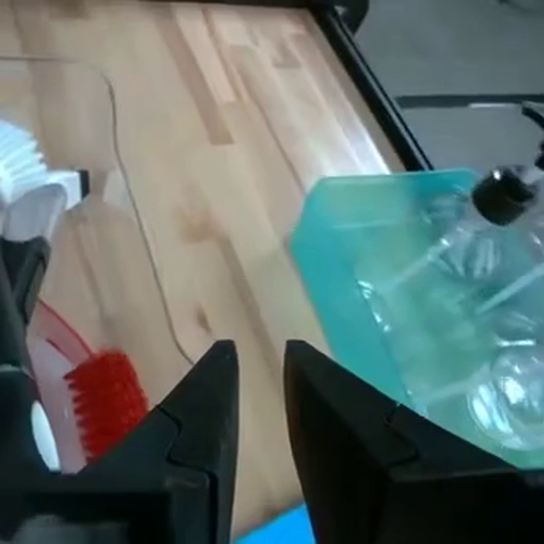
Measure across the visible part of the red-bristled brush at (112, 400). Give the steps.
Actual size: about 3.5 cm
Endpoints: (76, 413), (142, 391)
Size in pixels = sqrt((142 - 76)^2 + (413 - 391)^2) = 70 px
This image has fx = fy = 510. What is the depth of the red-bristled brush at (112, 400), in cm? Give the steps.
Distance = focal length * actual size / size in pixels = 510 * 3.5 / 70 = 25.5 cm
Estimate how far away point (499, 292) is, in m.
0.33
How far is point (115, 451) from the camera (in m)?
0.06
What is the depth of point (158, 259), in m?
0.39
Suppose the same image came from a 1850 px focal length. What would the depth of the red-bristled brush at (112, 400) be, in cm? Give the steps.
Distance = focal length * actual size / size in pixels = 1850 * 3.5 / 70 = 92.5 cm
